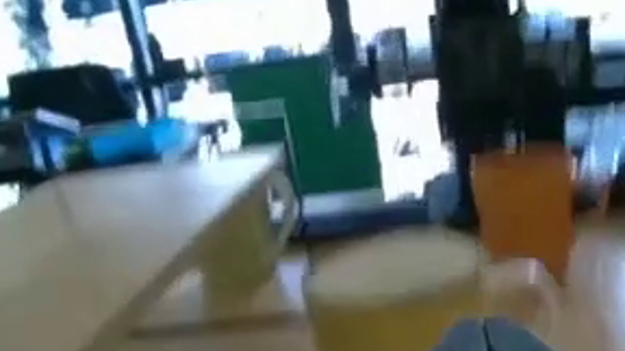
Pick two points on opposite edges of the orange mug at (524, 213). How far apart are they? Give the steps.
Physical span: about 7.9 cm
Edges: (480, 217), (571, 210)
Apparent span = sqrt((571 - 480)^2 + (217 - 210)^2) = 91 px
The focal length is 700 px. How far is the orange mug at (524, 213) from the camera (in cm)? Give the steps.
Depth = focal length * physical span / apparent span = 700 * 7.9 / 91 = 60.8 cm
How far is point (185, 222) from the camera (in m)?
0.39
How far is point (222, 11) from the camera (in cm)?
348.5
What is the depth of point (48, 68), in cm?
339.9
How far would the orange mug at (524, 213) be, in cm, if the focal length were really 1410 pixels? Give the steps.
Depth = focal length * physical span / apparent span = 1410 * 7.9 / 91 = 122.4 cm
